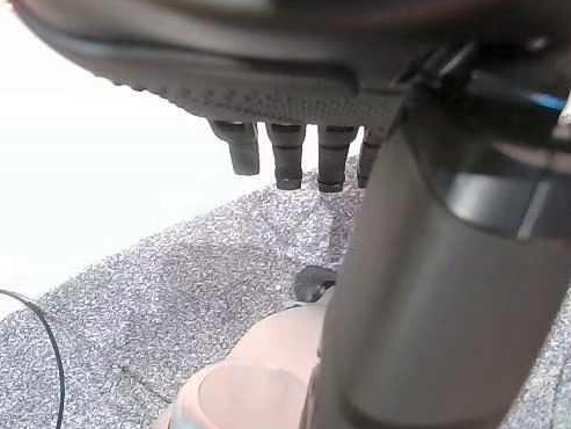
Input: Which is the far one, the surface at x=190, y=292 or the surface at x=329, y=404?
A. the surface at x=329, y=404
B. the surface at x=190, y=292
Output: B. the surface at x=190, y=292
